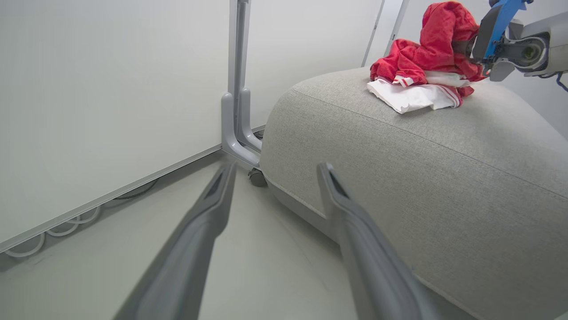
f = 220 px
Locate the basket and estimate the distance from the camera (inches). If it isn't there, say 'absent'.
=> absent
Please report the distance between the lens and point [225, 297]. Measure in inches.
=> The distance between the lens and point [225, 297] is 15.7 in.
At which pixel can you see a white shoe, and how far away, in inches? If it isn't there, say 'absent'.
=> absent
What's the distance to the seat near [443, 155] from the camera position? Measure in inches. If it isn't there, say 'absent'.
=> The picture puts the seat near [443, 155] at a depth of 11.4 in.
